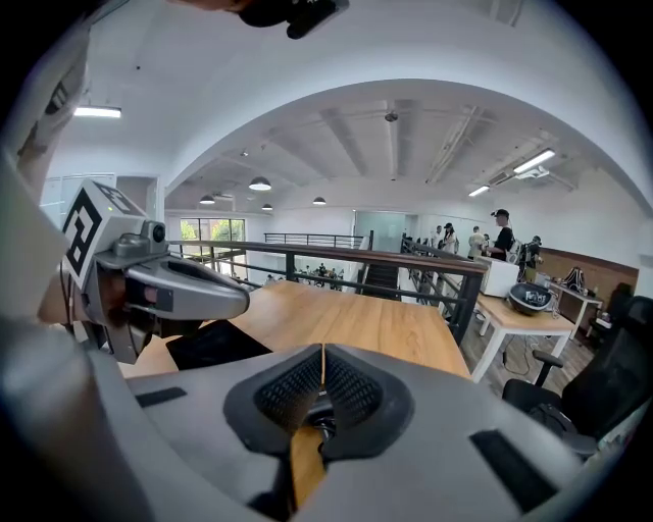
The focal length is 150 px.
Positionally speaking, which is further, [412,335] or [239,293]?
[412,335]

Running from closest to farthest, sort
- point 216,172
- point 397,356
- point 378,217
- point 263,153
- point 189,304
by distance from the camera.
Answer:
point 189,304
point 397,356
point 263,153
point 216,172
point 378,217

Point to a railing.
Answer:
(337, 261)

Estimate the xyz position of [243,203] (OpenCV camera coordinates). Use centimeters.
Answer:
(-340.2, -263.8, 560.8)

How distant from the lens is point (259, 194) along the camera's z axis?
6174 mm

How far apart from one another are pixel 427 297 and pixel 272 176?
613.8cm

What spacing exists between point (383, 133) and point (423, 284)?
355.8cm

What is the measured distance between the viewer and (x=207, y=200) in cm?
401.9

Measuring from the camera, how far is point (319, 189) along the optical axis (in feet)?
19.945

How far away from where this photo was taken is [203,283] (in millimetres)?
108

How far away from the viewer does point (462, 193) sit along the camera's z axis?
416.3 cm

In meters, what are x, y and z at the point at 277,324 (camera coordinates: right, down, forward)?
(-0.187, 0.219, 0.551)

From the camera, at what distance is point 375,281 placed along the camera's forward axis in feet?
17.040

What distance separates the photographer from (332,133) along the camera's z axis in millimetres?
3016

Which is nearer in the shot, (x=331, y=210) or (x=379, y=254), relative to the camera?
(x=379, y=254)

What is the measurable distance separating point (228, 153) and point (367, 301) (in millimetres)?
4901

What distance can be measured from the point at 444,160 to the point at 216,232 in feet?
26.571

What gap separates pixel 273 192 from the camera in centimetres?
670.4
